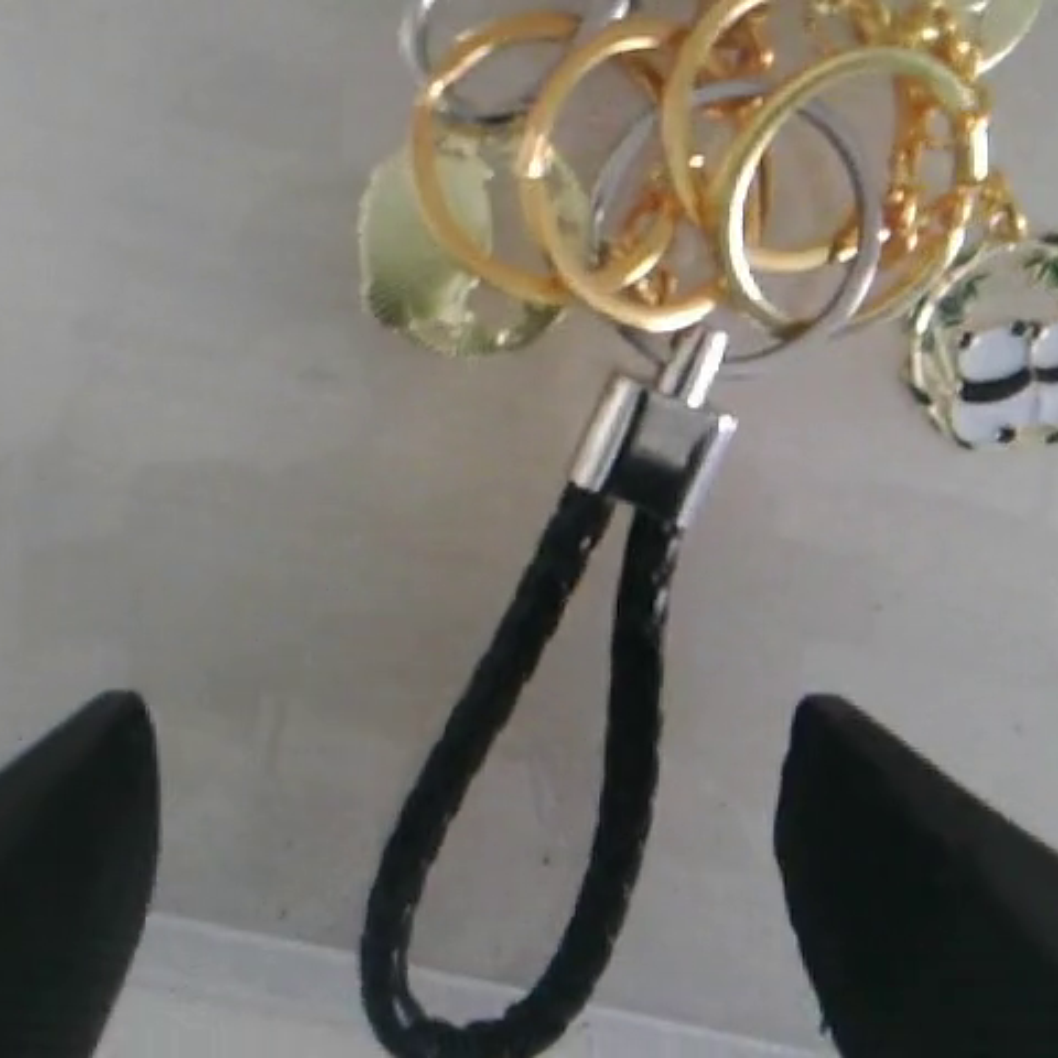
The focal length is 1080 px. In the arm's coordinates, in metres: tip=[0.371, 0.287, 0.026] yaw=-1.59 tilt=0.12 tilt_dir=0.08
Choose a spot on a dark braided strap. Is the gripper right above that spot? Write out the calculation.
Dark braided strap: at (532, 1026)
Where the gripper would land: (472, 675)
Offset right in the image ~ 0.009 m
Offset up in the image ~ -0.049 m
Image right, in the arm's axes = (cos(yaw), sin(yaw)) = (cos(-1.59), sin(-1.59)) = (-0.019, -1.000)
Image up, in the arm's axes = (-sin(yaw), cos(yaw)) = (1.000, -0.019)
Move = offset right * image right + offset up * image up = 0.009 * (-0.019, -1.000) + (-0.049) * (1.000, -0.019) = (-0.049, -0.008) m
New position = tip + move = (0.371, 0.287) + (-0.049, -0.008) = (0.322, 0.279) m
Distance to move = sqrt((-0.049)**2 + (-0.008)**2) = 0.050 m
Lined up (within 0.02 m)? 0.050 >= 0.02, so no
